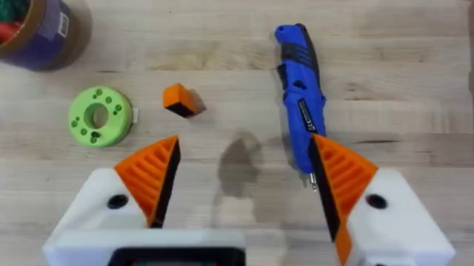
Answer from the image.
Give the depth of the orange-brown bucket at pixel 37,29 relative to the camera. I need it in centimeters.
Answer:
34.2
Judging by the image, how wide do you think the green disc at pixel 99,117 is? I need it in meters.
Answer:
0.093
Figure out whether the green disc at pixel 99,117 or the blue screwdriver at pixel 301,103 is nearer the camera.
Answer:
blue screwdriver
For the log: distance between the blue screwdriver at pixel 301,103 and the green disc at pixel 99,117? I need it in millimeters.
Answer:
294
